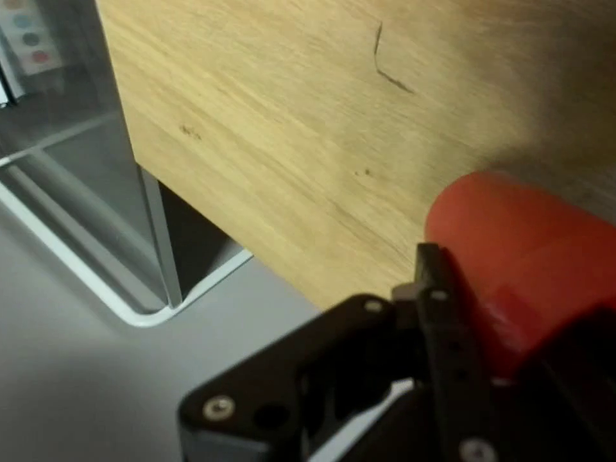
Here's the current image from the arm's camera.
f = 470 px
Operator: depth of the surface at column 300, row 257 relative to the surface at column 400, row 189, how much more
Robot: 0.127 metres
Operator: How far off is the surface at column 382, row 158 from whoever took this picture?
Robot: 0.295 metres
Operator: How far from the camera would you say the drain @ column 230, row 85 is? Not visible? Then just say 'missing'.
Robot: missing
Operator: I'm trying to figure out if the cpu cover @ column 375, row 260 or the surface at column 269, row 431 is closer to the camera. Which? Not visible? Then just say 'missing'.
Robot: missing
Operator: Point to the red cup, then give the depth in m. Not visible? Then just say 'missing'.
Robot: column 525, row 244, 0.125 metres
